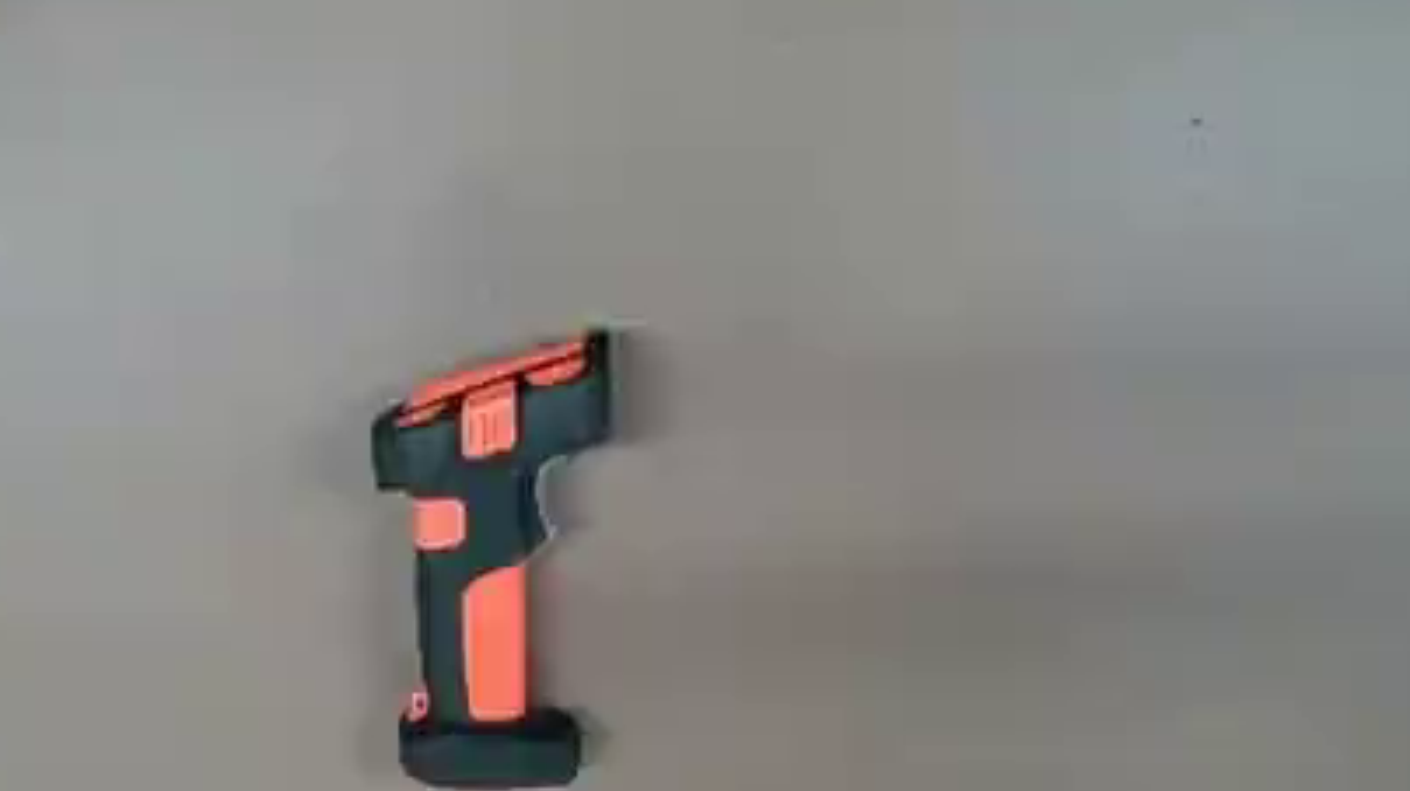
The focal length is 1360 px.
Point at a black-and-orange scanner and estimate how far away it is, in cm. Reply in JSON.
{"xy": [495, 554], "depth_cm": 55.2}
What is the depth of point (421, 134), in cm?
56.5
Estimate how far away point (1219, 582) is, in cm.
59.1
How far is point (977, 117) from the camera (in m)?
0.56
